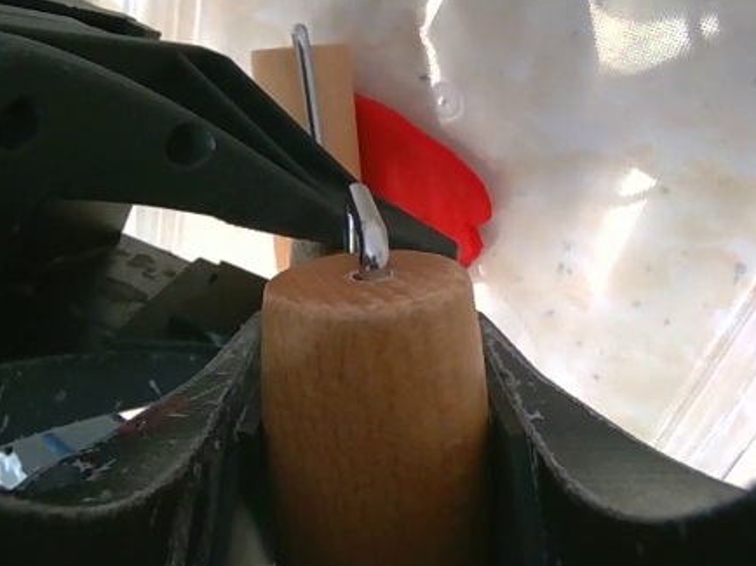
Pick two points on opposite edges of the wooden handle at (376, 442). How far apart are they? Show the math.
Real span ≈ 2.9 cm
Edges: (267, 442), (485, 442)
Apparent span = 485 − 267 = 218 px
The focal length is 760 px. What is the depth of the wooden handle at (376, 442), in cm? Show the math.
Depth = focal length × real span / apparent span = 760 × 2.9 / 218 = 10.1 cm
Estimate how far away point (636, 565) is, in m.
0.05
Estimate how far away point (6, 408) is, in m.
0.12
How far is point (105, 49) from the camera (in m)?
0.13
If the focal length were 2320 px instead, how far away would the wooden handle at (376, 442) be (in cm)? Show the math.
Depth = focal length × real span / apparent span = 2320 × 2.9 / 218 = 30.9 cm
